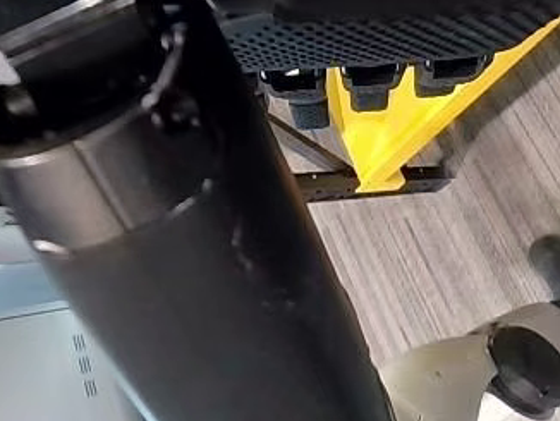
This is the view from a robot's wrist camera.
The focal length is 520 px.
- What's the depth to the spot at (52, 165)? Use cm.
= 6.1
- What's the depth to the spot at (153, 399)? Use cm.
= 7.9
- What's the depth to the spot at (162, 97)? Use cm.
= 6.4
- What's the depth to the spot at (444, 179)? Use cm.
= 89.3
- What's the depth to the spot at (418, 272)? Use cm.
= 97.2
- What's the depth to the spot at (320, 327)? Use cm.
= 8.0
